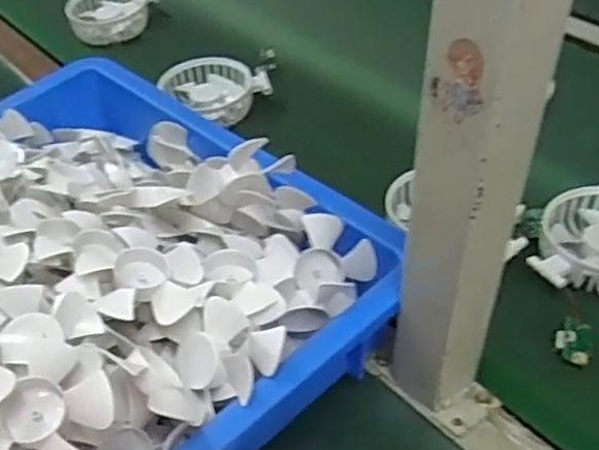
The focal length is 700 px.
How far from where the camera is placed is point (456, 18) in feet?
0.969

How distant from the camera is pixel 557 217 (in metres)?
0.563

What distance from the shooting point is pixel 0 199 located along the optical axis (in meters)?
0.451

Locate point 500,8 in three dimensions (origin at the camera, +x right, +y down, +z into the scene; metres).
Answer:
(0.072, -0.078, 0.279)

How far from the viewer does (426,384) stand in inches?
16.94

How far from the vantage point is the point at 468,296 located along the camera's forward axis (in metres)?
0.375

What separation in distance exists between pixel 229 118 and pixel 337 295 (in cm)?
28.5

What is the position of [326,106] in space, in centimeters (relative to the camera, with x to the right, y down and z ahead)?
(2.3, -10.7, 67.3)

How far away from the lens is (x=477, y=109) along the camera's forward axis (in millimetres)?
306

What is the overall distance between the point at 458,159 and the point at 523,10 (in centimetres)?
7.0

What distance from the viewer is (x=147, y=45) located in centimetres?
80.4

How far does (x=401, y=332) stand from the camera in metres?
0.428

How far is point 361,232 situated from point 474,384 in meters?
0.120

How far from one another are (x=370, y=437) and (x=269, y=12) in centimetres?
53.3

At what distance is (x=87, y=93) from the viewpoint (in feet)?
1.990

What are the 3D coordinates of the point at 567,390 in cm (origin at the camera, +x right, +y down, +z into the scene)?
(17.0, 10.8, 46.2)
